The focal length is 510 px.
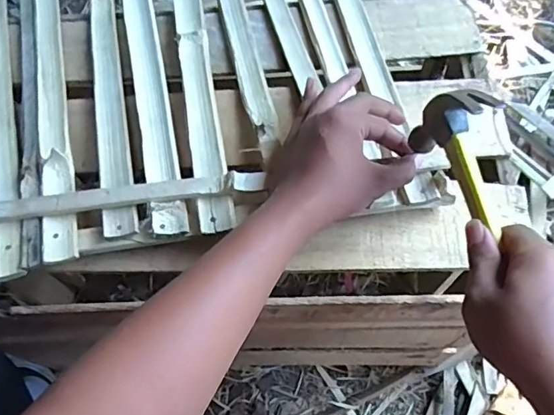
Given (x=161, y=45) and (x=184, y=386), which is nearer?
(x=184, y=386)

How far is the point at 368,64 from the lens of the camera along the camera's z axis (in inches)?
21.68

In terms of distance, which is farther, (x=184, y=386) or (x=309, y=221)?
(x=309, y=221)

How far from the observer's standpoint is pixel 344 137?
0.425 meters

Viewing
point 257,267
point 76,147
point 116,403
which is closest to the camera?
point 116,403

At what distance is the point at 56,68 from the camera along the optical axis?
57.0 centimetres

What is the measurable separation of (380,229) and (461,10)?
28.3 centimetres

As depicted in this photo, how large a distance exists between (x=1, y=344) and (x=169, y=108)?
0.338 metres

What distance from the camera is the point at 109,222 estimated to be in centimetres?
45.9

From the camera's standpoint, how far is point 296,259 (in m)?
0.476

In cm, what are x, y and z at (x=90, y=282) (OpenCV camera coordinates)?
(-30.5, 12.5, 81.6)

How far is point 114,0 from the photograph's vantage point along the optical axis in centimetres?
61.9

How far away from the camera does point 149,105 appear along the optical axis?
53.6 cm

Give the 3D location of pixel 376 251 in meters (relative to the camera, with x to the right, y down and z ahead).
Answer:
(0.091, 0.043, 0.478)

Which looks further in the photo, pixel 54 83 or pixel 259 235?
pixel 54 83

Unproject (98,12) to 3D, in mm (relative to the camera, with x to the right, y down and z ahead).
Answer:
(-207, -221, 606)

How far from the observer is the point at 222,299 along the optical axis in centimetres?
35.2

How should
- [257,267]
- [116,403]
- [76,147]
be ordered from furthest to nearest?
1. [76,147]
2. [257,267]
3. [116,403]

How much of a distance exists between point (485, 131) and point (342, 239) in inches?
7.25

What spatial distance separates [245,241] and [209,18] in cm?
33.5

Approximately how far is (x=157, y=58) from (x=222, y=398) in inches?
19.29

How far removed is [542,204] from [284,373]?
0.505 meters

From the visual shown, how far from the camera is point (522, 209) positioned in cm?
49.1
